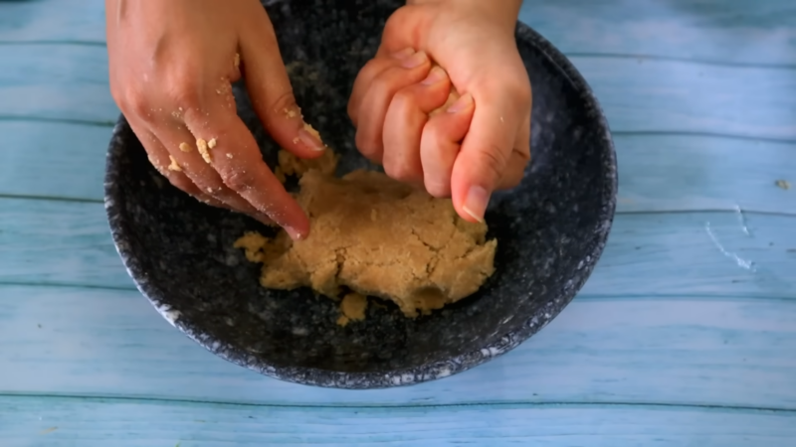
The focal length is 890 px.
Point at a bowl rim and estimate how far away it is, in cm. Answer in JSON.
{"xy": [395, 374], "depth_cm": 42.8}
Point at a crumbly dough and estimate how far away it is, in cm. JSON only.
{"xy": [374, 241], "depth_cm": 49.9}
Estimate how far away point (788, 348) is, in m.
0.53
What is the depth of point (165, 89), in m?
0.40
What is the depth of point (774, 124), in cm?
59.5
